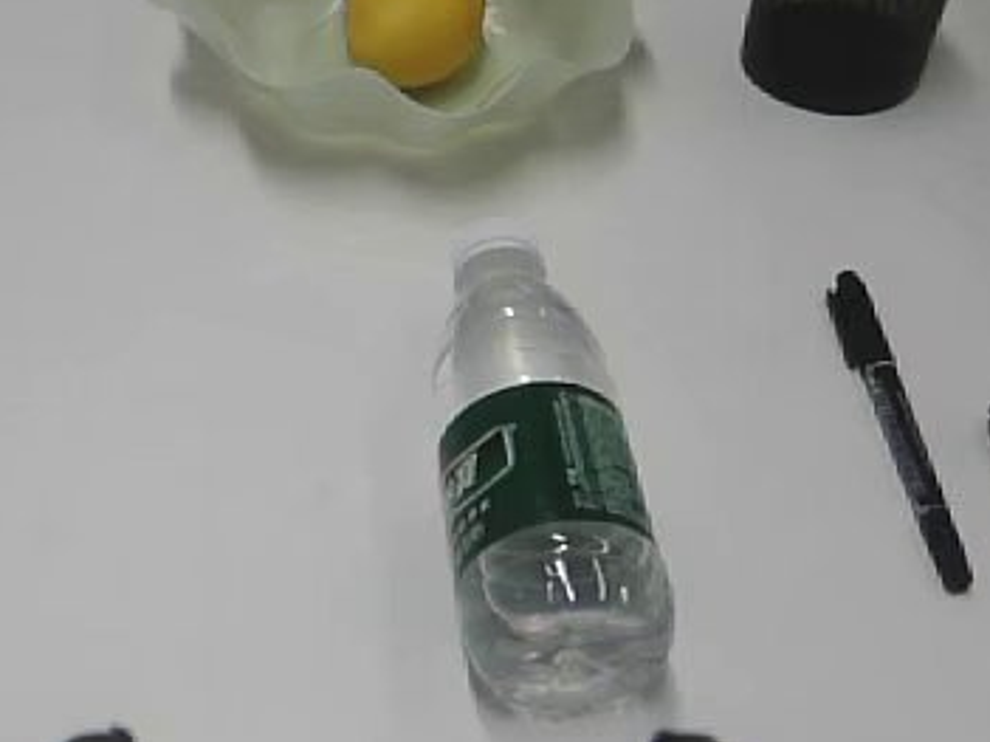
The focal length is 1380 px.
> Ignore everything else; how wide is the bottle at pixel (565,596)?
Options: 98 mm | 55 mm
55 mm
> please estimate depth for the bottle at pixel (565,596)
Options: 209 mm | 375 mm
375 mm
